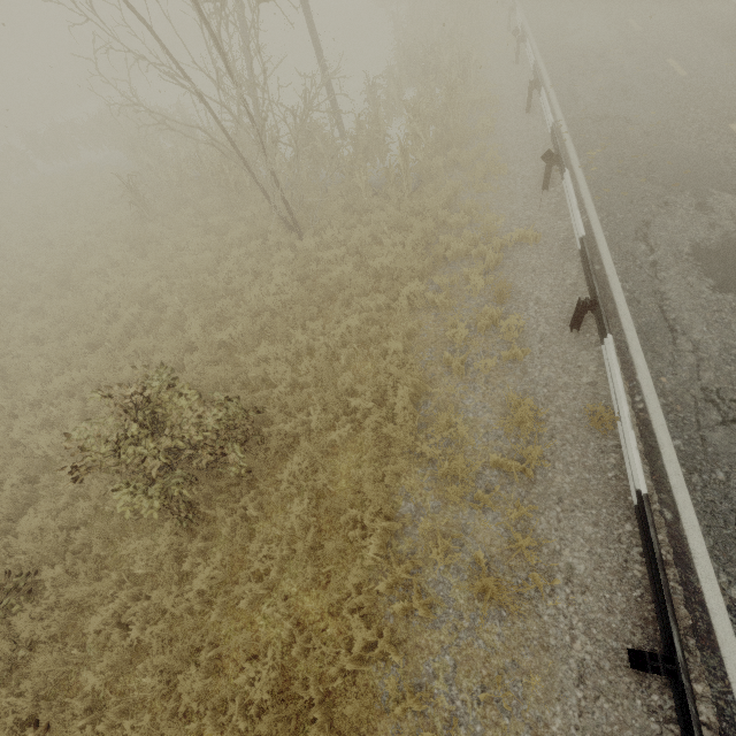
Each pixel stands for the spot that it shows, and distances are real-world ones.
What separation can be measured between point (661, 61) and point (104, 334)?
1937cm

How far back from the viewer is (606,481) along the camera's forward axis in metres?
5.29

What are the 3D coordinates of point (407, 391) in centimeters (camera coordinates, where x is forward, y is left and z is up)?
(652, -70, -42)

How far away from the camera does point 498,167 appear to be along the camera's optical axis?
1062 centimetres

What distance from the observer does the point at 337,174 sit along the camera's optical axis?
13477mm

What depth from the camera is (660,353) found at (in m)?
6.10

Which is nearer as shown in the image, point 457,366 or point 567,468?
point 567,468

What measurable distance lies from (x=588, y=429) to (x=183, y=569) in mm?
6851

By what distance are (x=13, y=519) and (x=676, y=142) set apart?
56.7 ft

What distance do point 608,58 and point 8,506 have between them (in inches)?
864

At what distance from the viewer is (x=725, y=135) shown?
9117 mm

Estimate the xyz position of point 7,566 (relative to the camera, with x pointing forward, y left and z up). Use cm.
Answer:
(637, 624, -343)

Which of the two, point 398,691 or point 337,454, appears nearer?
point 398,691

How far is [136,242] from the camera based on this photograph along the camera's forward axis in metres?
13.1

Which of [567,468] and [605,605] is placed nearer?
[605,605]

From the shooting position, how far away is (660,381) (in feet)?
19.1

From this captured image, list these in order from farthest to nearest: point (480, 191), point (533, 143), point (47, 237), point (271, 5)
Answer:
point (271, 5) → point (47, 237) → point (533, 143) → point (480, 191)

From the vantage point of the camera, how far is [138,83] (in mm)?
32000

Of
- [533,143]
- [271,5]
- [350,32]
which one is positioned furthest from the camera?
[271,5]

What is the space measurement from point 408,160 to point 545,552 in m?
9.98

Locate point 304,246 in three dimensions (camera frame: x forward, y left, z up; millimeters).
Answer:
(10406, 1805, 3431)

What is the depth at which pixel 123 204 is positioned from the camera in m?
15.4

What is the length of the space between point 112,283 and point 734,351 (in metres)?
14.8
